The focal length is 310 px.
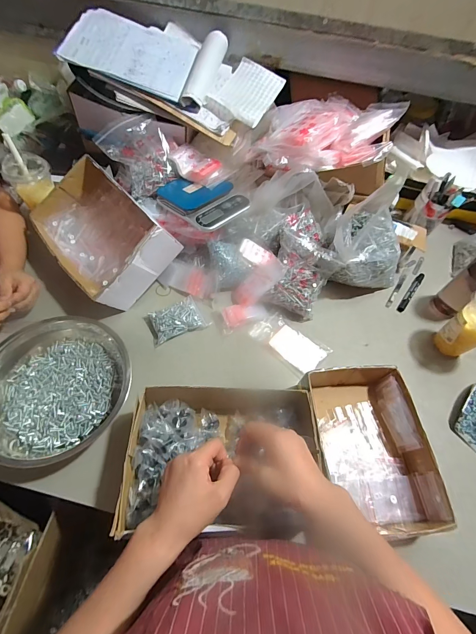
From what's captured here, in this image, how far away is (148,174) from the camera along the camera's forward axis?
71.6 centimetres

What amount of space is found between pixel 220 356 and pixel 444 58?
2.656 ft

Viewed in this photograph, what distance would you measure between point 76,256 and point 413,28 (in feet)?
2.866

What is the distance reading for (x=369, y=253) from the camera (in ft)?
2.028

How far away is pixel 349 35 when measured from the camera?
68.0cm

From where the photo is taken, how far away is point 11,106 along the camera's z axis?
0.832 metres

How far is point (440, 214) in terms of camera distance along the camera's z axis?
76.8 centimetres

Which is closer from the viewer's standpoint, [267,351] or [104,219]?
[267,351]

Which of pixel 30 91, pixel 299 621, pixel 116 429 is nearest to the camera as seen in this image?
pixel 299 621

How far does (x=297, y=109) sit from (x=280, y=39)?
0.191 meters

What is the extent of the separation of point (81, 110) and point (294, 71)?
1.789 feet

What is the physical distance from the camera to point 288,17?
674 millimetres

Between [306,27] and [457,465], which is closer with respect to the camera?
[457,465]

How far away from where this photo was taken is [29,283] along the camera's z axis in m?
0.608

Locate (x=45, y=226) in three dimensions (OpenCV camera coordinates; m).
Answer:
(-0.429, -0.202, 0.677)

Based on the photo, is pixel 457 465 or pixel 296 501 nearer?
pixel 296 501

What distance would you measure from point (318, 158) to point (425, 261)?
0.389m

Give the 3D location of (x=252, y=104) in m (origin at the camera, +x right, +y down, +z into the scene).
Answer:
(0.033, -0.497, 0.711)

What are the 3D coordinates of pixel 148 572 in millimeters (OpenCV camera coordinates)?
(-94, 265, 321)

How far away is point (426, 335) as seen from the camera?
67.5cm

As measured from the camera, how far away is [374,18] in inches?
25.53

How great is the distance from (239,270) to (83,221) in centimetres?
38.3

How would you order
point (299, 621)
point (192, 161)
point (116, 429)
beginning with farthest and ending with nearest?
point (192, 161) > point (116, 429) > point (299, 621)
